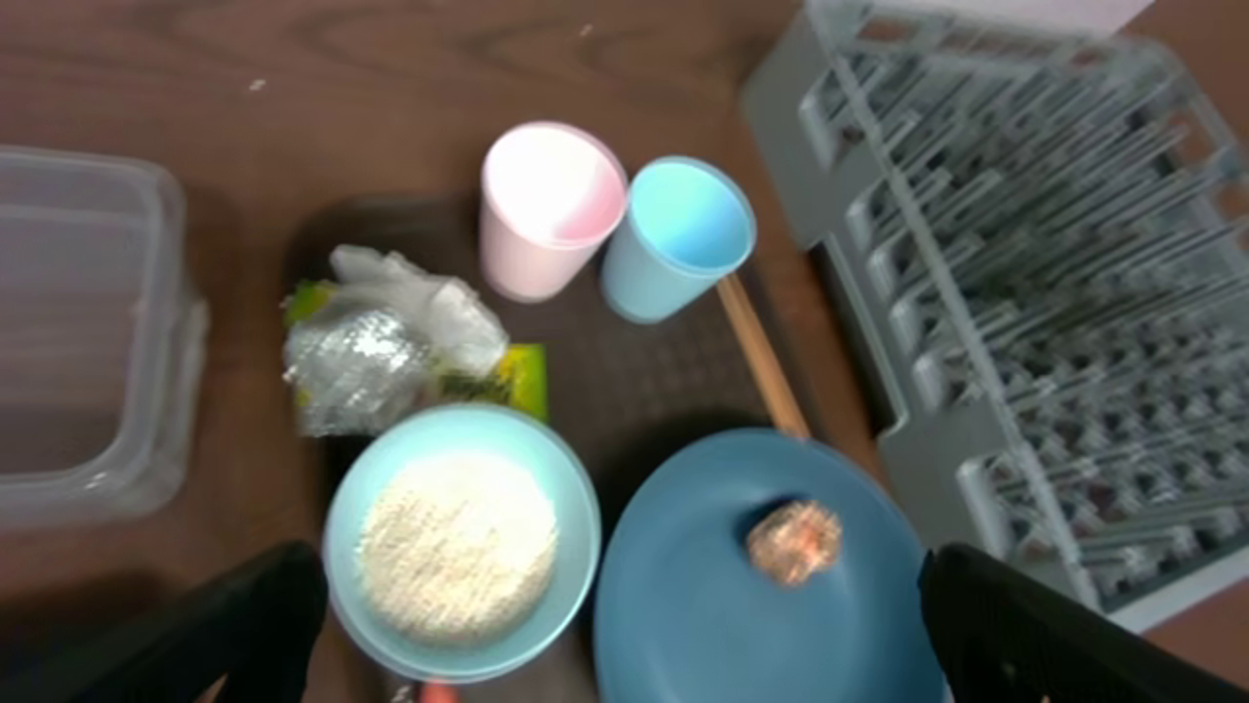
The estimated width of the pale pink cup is 7cm.
The pale pink cup has a depth from the camera of 36cm.
